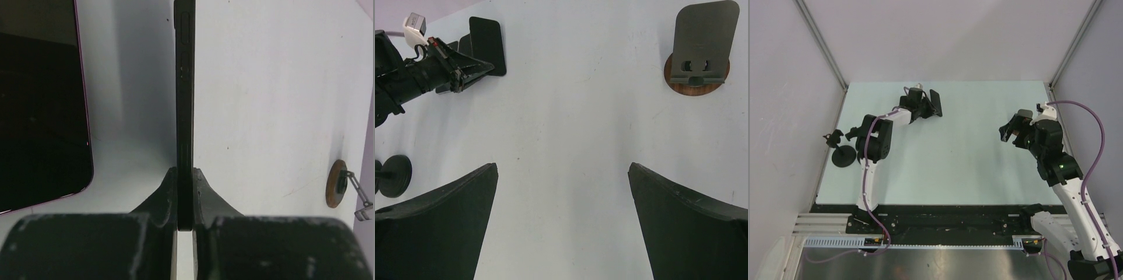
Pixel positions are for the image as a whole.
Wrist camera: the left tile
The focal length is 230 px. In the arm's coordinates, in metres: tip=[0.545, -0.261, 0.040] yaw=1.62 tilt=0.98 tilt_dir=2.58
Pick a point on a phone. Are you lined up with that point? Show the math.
Phone: pixel (184, 87)
Spot straight below the gripper: (165, 163)
Offset right in the picture ≈ -0.030 m (as if seen from straight overhead; perspective puts the point's pixel right of the landing spot)
Offset up in the picture ≈ 0.047 m
Picture right, in the arm's axes = (cos(yaw), sin(yaw)) = (cos(1.62), sin(1.62)) = (-0.049, 0.999)
Picture up, in the arm's axes = (-sin(yaw), cos(yaw)) = (-0.999, -0.049)
Move = offset right × picture right + offset up × picture up = -0.030 × (-0.049, 0.999) + 0.047 × (-0.999, -0.049) = (-0.045, -0.032) m
New position = tip + move = (0.545, -0.261) + (-0.045, -0.032) = (0.500, -0.293) m
Length of the move = √((-0.045)² + (-0.032)²) = 0.055 m
Lined up (within 0.02 m)? 0.055 ≥ 0.02, so no
